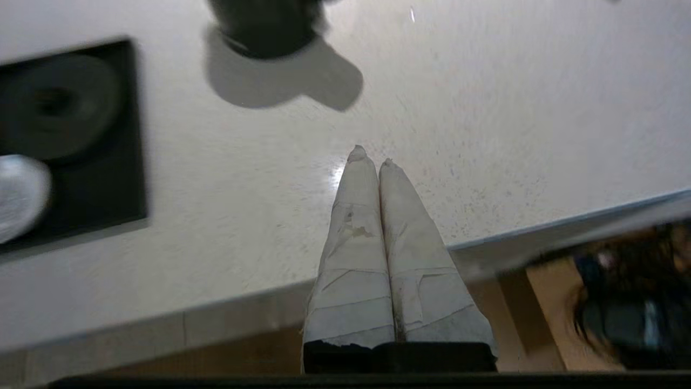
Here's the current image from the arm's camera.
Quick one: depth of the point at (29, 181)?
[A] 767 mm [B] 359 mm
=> [B]
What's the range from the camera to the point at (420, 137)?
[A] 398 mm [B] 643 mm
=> [A]
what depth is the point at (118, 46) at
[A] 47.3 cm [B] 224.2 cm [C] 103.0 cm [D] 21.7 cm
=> [A]
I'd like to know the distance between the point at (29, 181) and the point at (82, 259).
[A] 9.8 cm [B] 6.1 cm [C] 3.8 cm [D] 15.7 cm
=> [A]
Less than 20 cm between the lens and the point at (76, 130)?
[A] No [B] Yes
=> [A]
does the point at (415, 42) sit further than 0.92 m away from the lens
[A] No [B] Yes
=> [A]
